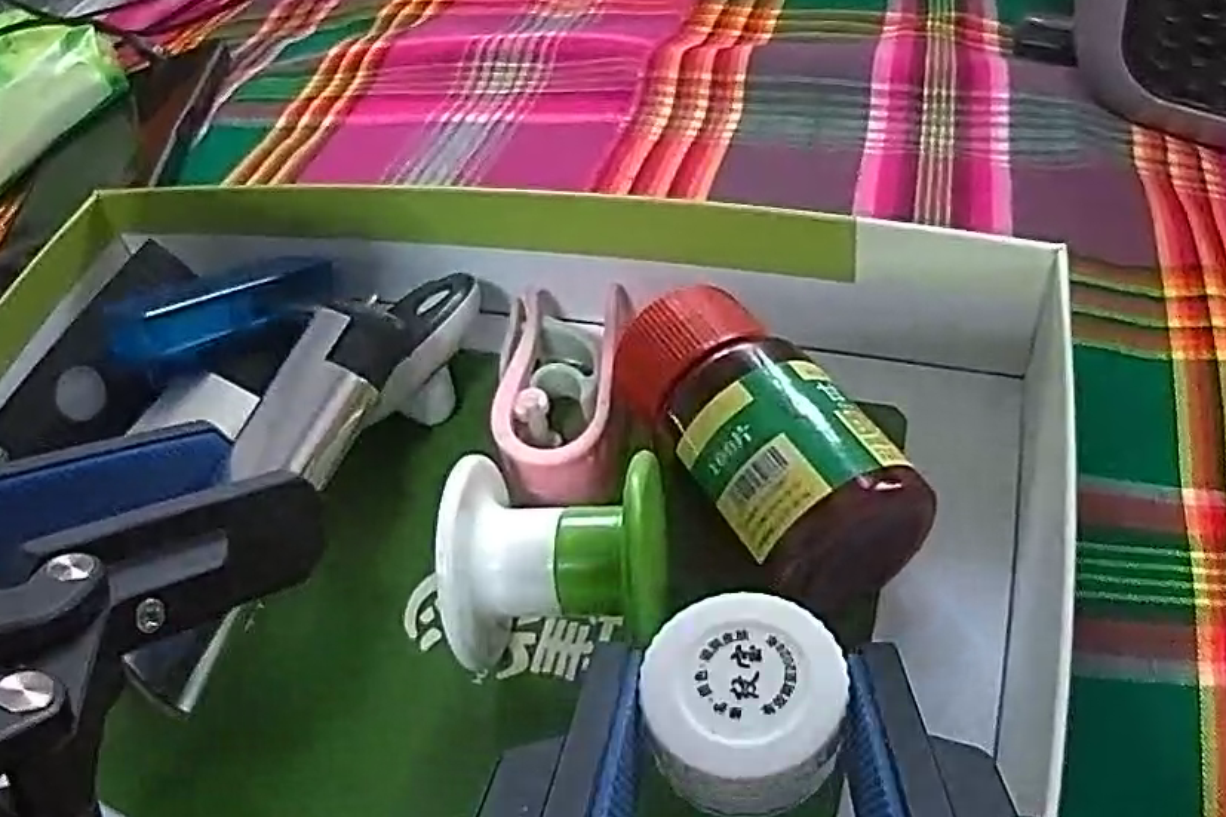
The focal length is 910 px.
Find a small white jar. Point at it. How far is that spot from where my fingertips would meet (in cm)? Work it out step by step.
Where the fingertips would meet: pixel (742, 692), depth ≈ 12.9 cm
Small white jar: pixel (743, 702), depth ≈ 10.8 cm
Ahead = object depth − fingertip depth = 10.8 − 12.9 = -2.1 cm
Right of the fingertips ≈ 0.0 cm
Down from the fingertips ≈ -0.5 cm
Total distance = √(ahead² + right² + down²) = √((-2.1)² + 0.0² + (-0.5)²) = 2.2 cm
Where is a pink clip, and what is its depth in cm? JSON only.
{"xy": [565, 375], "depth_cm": 16.3}
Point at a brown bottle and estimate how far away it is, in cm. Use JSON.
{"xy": [802, 442], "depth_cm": 12.9}
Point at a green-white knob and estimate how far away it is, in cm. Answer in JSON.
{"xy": [565, 553], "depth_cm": 12.8}
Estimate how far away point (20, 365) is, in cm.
17.6
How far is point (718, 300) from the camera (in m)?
0.152
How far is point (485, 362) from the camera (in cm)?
18.5
